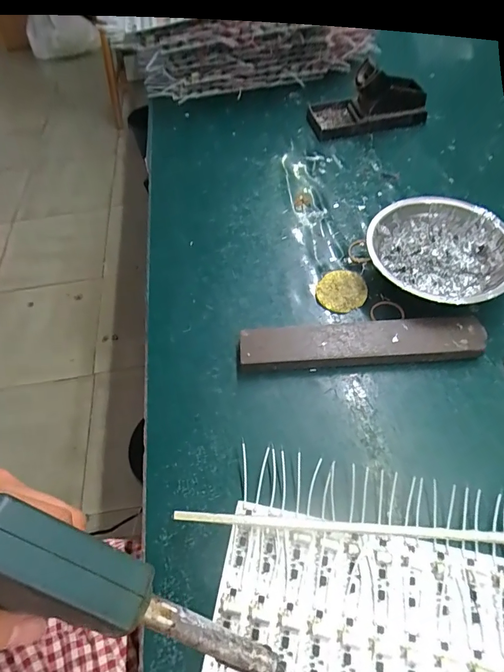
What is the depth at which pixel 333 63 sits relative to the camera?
55.9 centimetres

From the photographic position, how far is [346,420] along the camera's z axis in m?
0.297

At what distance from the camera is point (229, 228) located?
0.422 meters

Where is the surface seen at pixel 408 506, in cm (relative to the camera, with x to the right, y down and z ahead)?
(10.5, 11.4, 25.9)

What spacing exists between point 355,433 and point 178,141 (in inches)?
19.32

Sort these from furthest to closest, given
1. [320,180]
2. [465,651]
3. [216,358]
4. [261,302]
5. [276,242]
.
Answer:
[320,180]
[276,242]
[261,302]
[216,358]
[465,651]

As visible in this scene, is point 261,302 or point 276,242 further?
point 276,242

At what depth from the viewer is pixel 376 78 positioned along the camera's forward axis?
1.498 ft

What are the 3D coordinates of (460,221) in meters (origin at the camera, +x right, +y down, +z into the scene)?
(0.200, -0.111, 0.371)

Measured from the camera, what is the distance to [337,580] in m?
0.242

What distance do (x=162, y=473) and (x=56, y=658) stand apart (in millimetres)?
164

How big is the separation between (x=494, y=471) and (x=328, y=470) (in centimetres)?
11.6

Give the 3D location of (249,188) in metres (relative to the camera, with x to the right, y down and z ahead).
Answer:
(-0.003, -0.176, 0.459)

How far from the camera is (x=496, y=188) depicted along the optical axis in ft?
1.431

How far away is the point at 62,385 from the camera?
122.4 centimetres

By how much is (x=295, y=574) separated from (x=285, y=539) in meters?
0.021

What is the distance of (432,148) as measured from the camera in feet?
1.560

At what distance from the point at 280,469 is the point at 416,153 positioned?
41.6cm

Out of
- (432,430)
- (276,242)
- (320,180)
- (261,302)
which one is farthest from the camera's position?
(320,180)

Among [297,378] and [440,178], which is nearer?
[297,378]

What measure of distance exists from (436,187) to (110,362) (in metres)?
1.091

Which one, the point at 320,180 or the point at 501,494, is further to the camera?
the point at 320,180

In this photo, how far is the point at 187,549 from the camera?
10.22 inches
